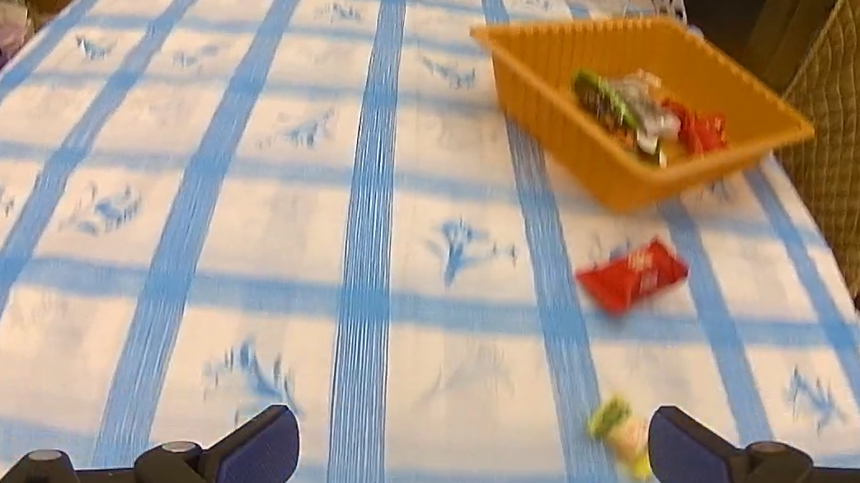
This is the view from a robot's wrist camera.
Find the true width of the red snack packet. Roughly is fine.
3 centimetres
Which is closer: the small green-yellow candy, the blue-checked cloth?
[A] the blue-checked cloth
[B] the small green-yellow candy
[B]
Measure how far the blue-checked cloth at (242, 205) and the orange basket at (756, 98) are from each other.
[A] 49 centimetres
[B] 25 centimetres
[A]
